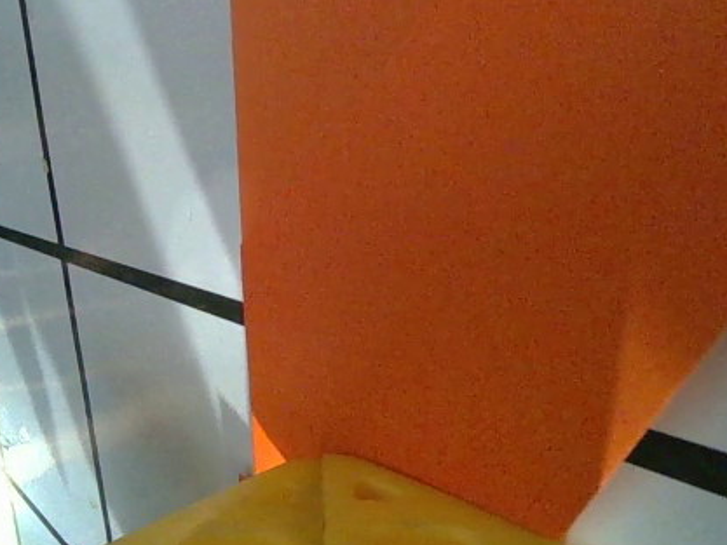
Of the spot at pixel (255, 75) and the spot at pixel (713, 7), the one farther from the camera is the spot at pixel (255, 75).
